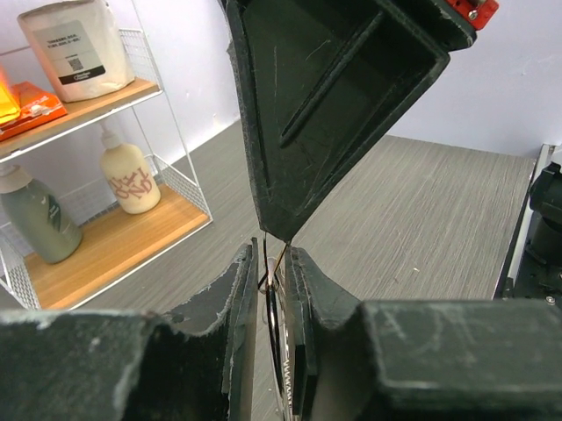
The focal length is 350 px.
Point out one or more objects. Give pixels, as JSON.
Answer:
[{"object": "edge-on keyring", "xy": [275, 333]}]

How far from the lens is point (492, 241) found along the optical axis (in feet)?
1.612

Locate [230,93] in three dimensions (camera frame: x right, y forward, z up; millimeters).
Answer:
(-141, 946, 328)

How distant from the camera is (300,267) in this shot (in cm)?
10.7

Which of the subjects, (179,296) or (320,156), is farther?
(179,296)

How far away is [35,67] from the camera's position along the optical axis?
535mm

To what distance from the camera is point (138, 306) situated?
497 mm

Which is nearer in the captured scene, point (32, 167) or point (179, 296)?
point (179, 296)

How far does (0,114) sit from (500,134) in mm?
788

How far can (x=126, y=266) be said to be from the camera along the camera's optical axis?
552 millimetres

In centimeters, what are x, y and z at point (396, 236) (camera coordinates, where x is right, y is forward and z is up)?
(17.6, 52.9, -3.7)

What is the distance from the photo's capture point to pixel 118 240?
23.75 inches

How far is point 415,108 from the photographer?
0.723m

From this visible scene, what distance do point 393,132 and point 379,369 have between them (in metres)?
0.815

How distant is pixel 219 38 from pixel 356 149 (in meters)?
0.881

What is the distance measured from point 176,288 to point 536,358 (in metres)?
0.528

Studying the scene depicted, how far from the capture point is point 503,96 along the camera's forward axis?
2.033ft
